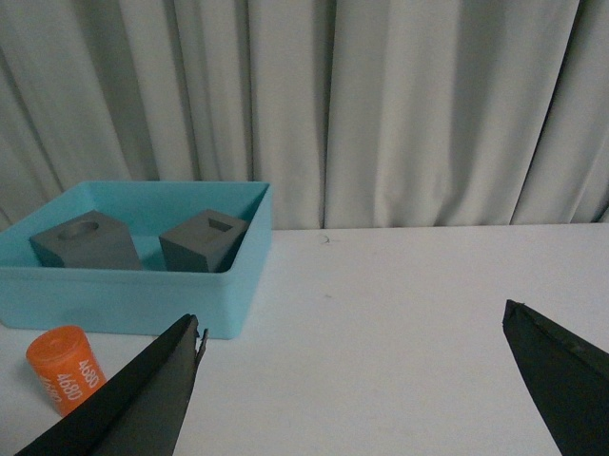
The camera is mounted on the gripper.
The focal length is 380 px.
Of the spot at 547,421 and the spot at 384,161, which one is farther from the camera? -> the spot at 384,161
Is it more than 200 millimeters from the camera to the spot at 535,239? -> yes
Please compute the straight-line distance between the spot at 547,421 and the spot at 535,239. (Unit: mm) -> 609 millimeters
Compare the spot at 477,157 with the spot at 396,341: which one is closer to the camera? -> the spot at 396,341
From the camera, how far is the spot at 551,214, in mm? -> 634 millimeters
Estimate how far the spot at 384,161 lies from the spot at 551,214 in the physical scene. (Unit: mm) -> 310 millimeters
what depth is the spot at 173,66 at
(Unit: mm) -> 516 millimeters
Straight-line distance, the spot at 477,157 to the spot at 396,341, in mm? -> 317 millimeters
